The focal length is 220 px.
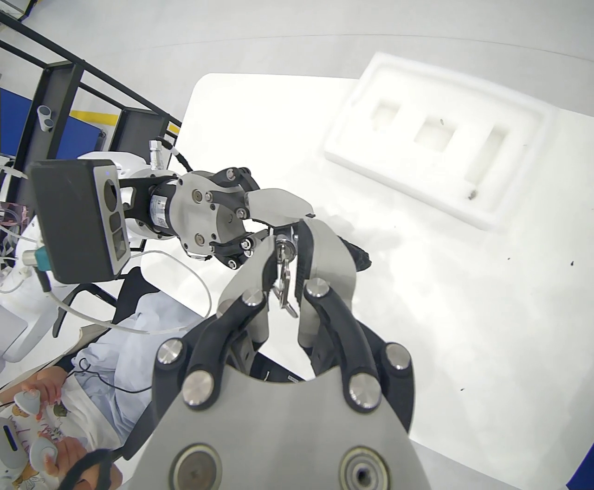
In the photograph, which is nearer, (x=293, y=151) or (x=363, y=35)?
(x=293, y=151)

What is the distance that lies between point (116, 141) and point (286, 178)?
108.7cm

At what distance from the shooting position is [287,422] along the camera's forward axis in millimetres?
51

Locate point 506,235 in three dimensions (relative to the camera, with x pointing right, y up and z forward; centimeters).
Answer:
(34.8, 0.4, 32.9)

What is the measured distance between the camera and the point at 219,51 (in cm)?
135.9

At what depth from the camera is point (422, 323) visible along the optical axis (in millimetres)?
367

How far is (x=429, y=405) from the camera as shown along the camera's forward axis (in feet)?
1.156

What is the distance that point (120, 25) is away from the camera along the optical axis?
1.862 m

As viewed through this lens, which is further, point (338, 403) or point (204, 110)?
point (204, 110)

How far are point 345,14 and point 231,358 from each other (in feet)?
5.203

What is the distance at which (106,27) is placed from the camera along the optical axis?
1961 millimetres

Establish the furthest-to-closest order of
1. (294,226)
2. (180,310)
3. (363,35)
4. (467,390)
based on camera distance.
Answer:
(363,35) → (180,310) → (467,390) → (294,226)

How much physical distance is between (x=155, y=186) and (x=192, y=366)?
0.202 m

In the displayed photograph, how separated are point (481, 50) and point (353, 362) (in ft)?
4.538

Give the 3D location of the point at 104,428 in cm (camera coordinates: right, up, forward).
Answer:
(-51.9, -53.7, 56.8)

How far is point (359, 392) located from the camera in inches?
2.16

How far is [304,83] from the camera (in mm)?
480

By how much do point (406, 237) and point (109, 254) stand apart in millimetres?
406

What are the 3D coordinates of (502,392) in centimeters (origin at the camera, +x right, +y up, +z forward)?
(34.0, -24.6, 31.3)

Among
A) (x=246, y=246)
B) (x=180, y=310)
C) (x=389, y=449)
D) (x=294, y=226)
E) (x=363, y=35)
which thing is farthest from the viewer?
(x=363, y=35)

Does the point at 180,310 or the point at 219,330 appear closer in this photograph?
the point at 219,330

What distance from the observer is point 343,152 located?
15.62 inches

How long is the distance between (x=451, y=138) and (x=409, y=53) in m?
0.950
